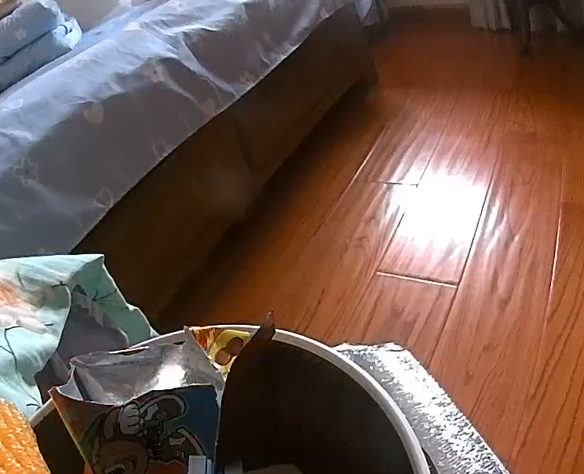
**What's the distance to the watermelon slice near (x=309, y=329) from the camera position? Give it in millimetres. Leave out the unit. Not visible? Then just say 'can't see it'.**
can't see it

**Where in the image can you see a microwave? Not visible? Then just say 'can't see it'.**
can't see it

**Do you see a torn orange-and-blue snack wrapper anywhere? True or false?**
true

